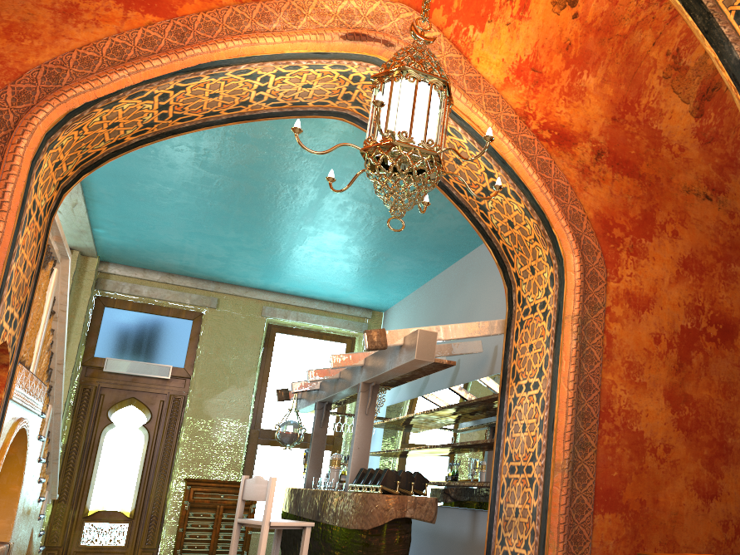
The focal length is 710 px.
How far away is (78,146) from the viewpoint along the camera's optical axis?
17.6 feet

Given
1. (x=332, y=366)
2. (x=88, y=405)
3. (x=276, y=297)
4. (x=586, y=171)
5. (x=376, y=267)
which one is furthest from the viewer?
(x=276, y=297)

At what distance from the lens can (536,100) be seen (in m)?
5.74

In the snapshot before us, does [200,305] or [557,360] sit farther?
[200,305]

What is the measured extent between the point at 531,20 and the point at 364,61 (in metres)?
1.32

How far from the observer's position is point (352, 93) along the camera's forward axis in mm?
6080

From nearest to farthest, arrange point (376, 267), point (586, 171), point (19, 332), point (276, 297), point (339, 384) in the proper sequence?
point (19, 332) < point (586, 171) < point (339, 384) < point (376, 267) < point (276, 297)

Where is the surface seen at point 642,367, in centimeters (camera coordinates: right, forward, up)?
(221, 546, -72)

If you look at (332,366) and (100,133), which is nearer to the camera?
(100,133)

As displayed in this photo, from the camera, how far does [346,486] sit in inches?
283

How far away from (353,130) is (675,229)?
3069 millimetres

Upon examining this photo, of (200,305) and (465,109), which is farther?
(200,305)

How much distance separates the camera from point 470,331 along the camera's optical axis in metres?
6.48

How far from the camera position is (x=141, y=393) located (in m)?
12.2

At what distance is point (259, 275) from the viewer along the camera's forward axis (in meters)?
11.9

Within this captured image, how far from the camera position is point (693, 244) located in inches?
232

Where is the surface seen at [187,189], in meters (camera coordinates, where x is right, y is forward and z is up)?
(-2.00, 8.84, 0.96)

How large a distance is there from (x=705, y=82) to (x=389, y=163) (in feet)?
11.0

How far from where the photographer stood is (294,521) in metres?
6.57

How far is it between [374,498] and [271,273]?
6.22 meters

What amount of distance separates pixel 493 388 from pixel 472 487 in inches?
44.5

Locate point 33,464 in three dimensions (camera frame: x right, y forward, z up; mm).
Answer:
(-2886, 7076, -1695)

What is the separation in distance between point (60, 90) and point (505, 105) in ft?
9.62
